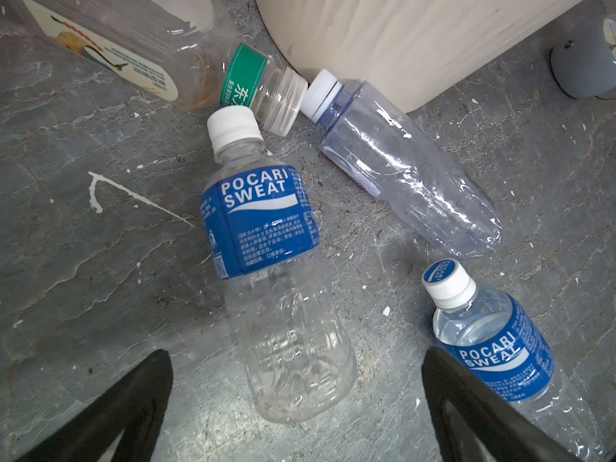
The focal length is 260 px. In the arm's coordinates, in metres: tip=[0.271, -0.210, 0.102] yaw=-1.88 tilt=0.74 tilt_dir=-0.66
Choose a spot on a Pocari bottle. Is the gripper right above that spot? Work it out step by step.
Pocari bottle: at (261, 223)
Going straight down, the gripper lands at: (276, 347)
Error right in the picture ≈ -0.010 m
Error up in the picture ≈ 0.055 m
Picture right, in the arm's axes = (cos(yaw), sin(yaw)) = (cos(-1.88), sin(-1.88)) = (-0.304, -0.953)
Picture up, in the arm's axes = (-sin(yaw), cos(yaw)) = (0.953, -0.304)
Move = error right × picture right + error up × picture up = -0.010 × (-0.304, -0.953) + 0.055 × (0.953, -0.304) = (0.055, -0.007) m
Target = tip + move = (0.271, -0.210) + (0.055, -0.007) = (0.326, -0.217) m
Distance to move = √(0.055² + (-0.007)²) = 0.055 m
Lined up (within 0.02 m)? 0.055 ≥ 0.02, so no
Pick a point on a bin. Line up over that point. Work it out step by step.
Bin: at (408, 47)
Going straight down, the gripper lands at: (276, 347)
Error right in the picture ≈ 0.077 m
Error up in the picture ≈ 0.162 m
Picture right, in the arm's axes = (cos(yaw), sin(yaw)) = (cos(-1.88), sin(-1.88)) = (-0.304, -0.953)
Picture up, in the arm's axes = (-sin(yaw), cos(yaw)) = (0.953, -0.304)
Move = error right × picture right + error up × picture up = 0.077 × (-0.304, -0.953) + 0.162 × (0.953, -0.304) = (0.131, -0.123) m
Target = tip + move = (0.271, -0.210) + (0.131, -0.123) = (0.402, -0.333) m
Distance to move = √(0.131² + (-0.123)²) = 0.180 m
Already lined up (within 0.02 m)? 0.180 ≥ 0.02, so no
